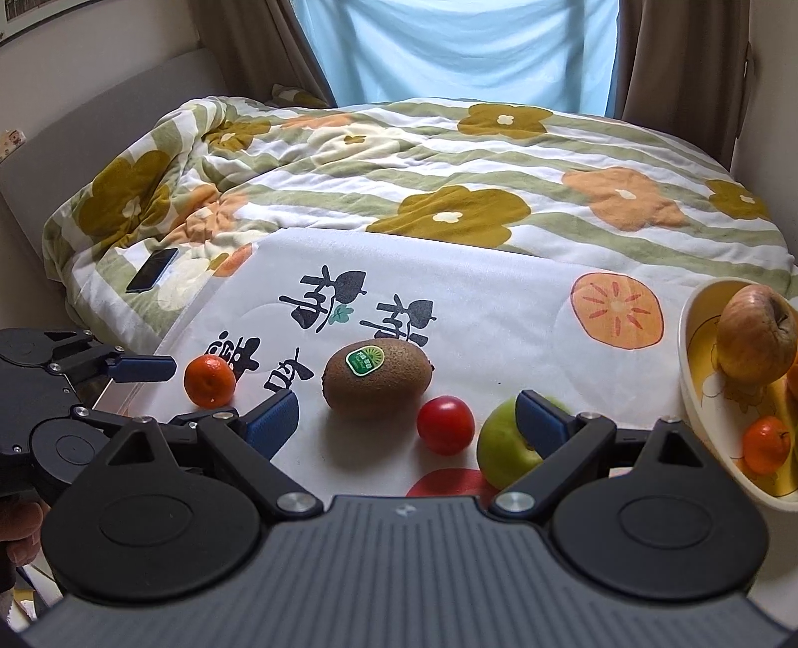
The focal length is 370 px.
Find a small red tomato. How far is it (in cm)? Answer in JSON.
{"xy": [444, 421], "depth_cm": 18.8}
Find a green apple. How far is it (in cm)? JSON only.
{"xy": [505, 457], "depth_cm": 15.4}
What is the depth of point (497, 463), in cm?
15.6
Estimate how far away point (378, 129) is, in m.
0.992
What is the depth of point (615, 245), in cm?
57.1
